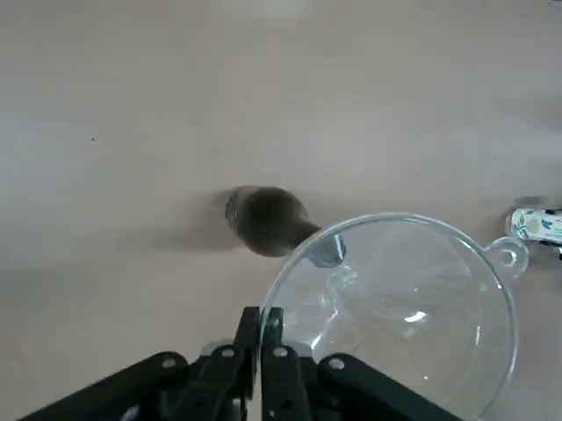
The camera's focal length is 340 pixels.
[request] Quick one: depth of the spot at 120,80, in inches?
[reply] 18.3 in
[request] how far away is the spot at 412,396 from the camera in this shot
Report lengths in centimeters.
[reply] 8.8 cm
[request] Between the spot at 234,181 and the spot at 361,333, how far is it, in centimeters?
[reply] 37.9 cm
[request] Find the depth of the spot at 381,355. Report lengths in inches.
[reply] 7.0 in
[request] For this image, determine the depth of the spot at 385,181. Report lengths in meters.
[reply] 0.583 m
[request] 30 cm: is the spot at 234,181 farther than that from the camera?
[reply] yes
